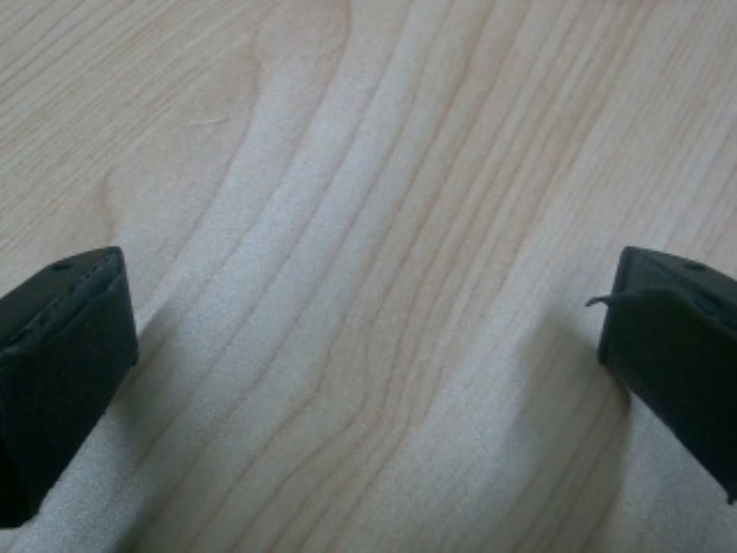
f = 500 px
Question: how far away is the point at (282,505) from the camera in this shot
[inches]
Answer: Around 3 in.

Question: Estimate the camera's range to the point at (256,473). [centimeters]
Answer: I'd estimate 9 cm.

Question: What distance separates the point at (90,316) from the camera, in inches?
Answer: The point at (90,316) sits about 3 in away.

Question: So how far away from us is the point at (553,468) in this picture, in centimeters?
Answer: Roughly 9 cm.

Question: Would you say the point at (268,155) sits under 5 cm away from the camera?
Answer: no

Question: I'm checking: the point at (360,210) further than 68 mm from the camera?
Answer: yes

